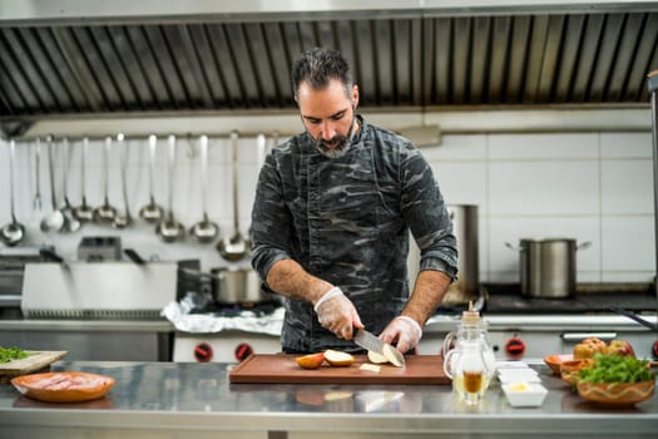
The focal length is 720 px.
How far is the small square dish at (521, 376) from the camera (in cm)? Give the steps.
Opposite edges: (497, 376), (538, 375)
Actual size ≈ 11.0 cm
Apparent size = sqrt((538 - 497)^2 + (376 - 375)^2) = 41 px
Distance = focal length * actual size / apparent size = 720 * 11.0 / 41 = 193.2 cm
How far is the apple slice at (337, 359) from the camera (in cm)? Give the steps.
Opposite edges: (323, 355), (354, 360)
Actual size ≈ 9.3 cm
Apparent size = sqrt((354 - 323)^2 + (360 - 355)^2) = 31 px
Distance = focal length * actual size / apparent size = 720 * 9.3 / 31 = 216.0 cm
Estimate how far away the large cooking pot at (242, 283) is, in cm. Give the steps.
Opposite edges: (213, 294), (266, 294)
Actual size ≈ 29.5 cm
Apparent size = 266 - 213 = 53 px
Distance = focal length * actual size / apparent size = 720 * 29.5 / 53 = 400.8 cm
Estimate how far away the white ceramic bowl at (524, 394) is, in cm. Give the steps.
Opposite edges: (502, 391), (548, 391)
Actual size ≈ 10.9 cm
Apparent size = 548 - 502 = 46 px
Distance = focal length * actual size / apparent size = 720 * 10.9 / 46 = 170.6 cm
